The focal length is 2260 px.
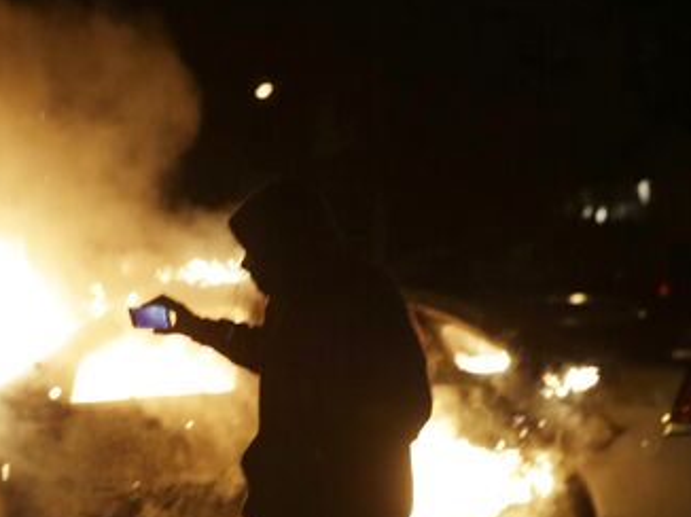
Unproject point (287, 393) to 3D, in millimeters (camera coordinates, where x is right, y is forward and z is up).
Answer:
(-155, 6028, -359)

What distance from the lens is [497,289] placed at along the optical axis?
3067 cm

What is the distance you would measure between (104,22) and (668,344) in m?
6.62

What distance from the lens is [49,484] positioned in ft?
33.7

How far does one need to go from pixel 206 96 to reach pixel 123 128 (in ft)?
53.6

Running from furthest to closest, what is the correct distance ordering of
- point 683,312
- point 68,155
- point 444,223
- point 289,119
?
point 444,223, point 289,119, point 683,312, point 68,155

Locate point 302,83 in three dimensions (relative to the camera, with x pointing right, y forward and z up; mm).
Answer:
(-642, 33270, 2560)

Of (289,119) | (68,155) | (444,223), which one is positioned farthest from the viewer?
(444,223)

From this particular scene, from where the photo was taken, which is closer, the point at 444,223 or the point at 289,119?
the point at 289,119

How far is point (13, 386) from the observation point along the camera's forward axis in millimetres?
10355

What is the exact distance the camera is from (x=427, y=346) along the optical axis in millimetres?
10581

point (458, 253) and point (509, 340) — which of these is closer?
point (509, 340)

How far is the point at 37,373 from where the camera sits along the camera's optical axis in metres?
10.4

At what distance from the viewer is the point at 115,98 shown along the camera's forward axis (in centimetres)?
1404

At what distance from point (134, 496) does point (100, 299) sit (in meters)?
1.52

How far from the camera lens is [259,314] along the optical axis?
10.6 metres

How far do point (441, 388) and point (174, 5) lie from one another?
61.2 ft

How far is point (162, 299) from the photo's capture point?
21.6 feet

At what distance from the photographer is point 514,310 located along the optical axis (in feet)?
82.4

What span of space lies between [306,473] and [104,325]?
477 centimetres

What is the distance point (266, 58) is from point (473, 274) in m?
6.52

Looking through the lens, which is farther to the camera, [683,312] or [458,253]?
[458,253]

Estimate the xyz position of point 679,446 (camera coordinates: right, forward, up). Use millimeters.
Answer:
(1556, 10679, -879)
